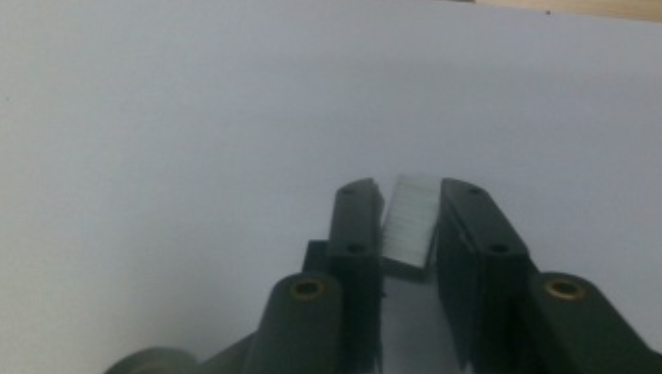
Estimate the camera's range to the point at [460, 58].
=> 145 mm
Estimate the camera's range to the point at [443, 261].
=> 86 mm
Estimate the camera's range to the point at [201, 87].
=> 147 mm
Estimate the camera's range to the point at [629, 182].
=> 116 mm
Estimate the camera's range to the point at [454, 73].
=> 142 mm
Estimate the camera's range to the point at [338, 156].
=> 129 mm
